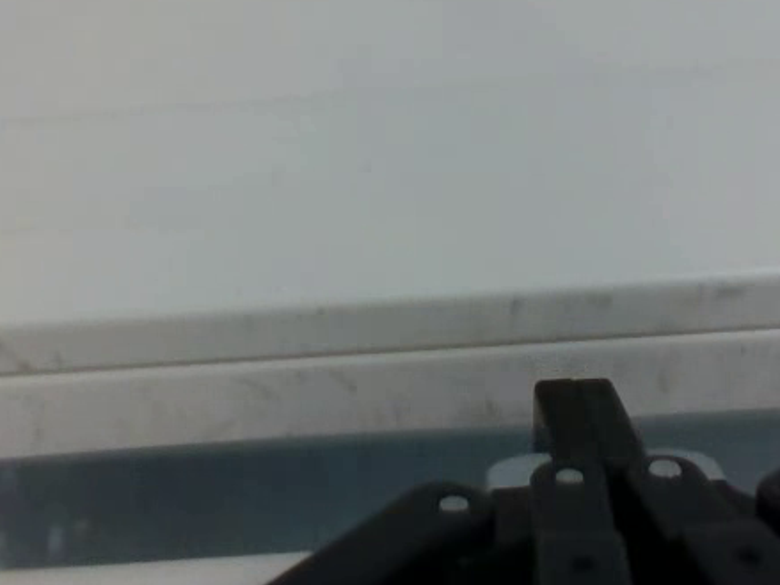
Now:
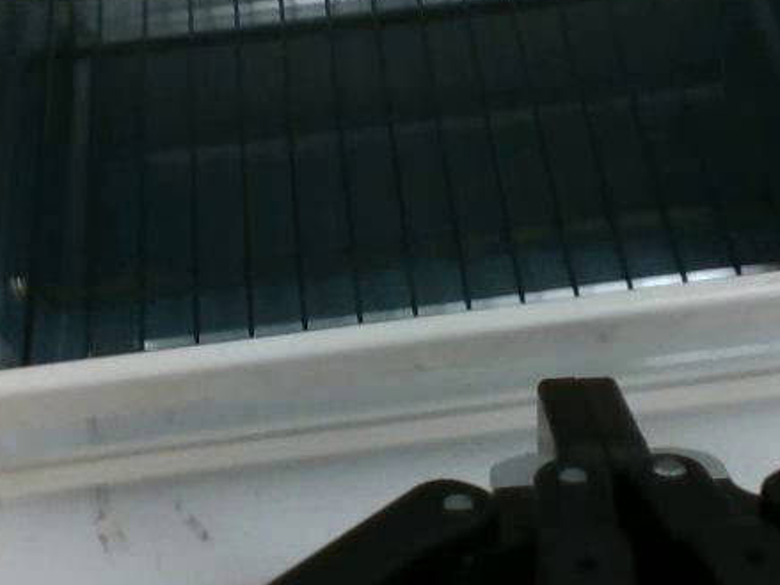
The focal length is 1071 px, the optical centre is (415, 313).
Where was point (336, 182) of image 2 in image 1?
hidden
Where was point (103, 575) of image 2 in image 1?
out of view
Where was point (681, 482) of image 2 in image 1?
on the gripper
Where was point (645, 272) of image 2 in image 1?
hidden
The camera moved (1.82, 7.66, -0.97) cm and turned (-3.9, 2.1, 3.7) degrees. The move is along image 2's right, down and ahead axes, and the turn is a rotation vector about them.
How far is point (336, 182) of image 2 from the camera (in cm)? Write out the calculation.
Same point in image 1: hidden, so can't triangulate
Depth ≈ 52.3 cm
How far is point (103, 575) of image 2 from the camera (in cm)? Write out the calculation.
Same point in image 1: out of view, so can't triangulate
Depth ≈ 46.8 cm
